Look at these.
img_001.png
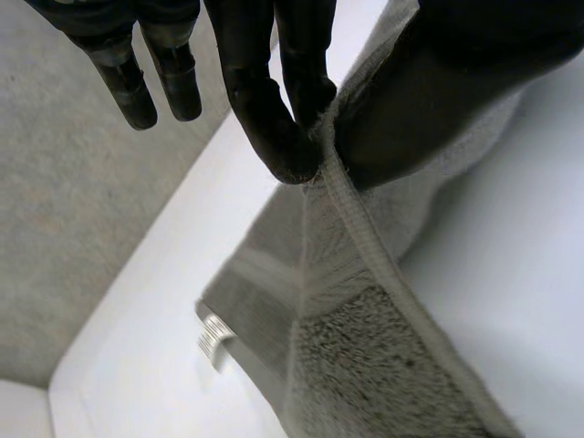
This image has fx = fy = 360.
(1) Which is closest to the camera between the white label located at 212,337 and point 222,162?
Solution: white label located at 212,337
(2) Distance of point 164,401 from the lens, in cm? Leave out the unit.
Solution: 38.9
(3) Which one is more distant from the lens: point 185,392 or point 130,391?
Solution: point 130,391
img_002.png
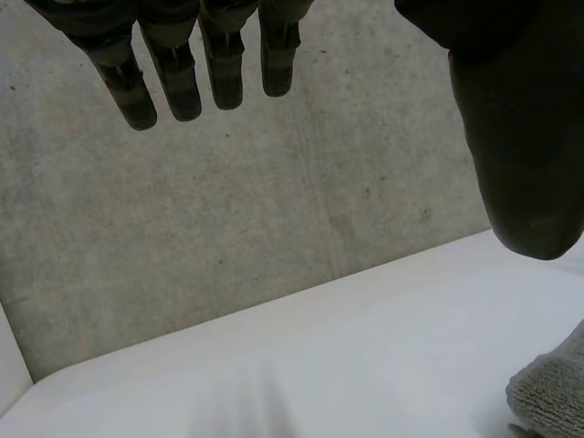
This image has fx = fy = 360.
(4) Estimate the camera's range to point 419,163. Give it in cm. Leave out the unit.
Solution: 72.2
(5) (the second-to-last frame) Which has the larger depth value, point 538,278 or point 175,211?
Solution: point 175,211
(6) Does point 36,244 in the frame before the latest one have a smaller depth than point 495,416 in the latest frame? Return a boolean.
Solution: false
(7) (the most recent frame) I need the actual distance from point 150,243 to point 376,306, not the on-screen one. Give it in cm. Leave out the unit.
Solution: 40.0
